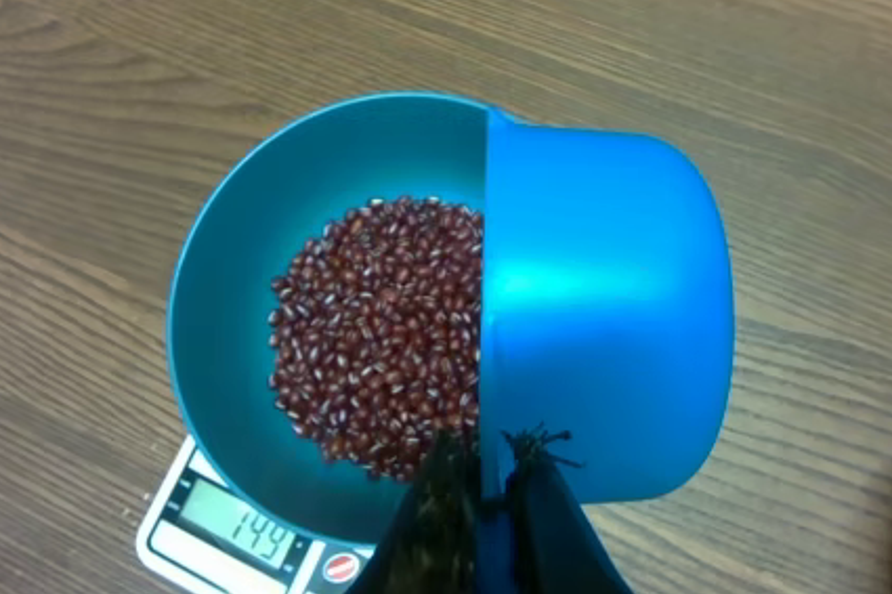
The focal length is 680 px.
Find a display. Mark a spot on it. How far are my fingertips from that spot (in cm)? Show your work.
Where the fingertips would meet: pixel (506, 480), depth ≈ 9.5 cm
Display: pixel (213, 513), depth ≈ 30.1 cm
Ahead = object depth − fingertip depth = 30.1 − 9.5 = 20.6 cm
Right of the fingertips ≈ -13.1 cm
Down from the fingertips ≈ 9.1 cm
Distance = √(ahead² + right² + down²) = √(20.6² + (-13.1)² + 9.1²) = 26.1 cm
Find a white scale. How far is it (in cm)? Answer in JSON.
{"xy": [255, 567], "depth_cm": 29.5}
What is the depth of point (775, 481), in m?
0.32
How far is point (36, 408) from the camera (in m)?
0.33
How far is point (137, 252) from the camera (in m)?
0.36
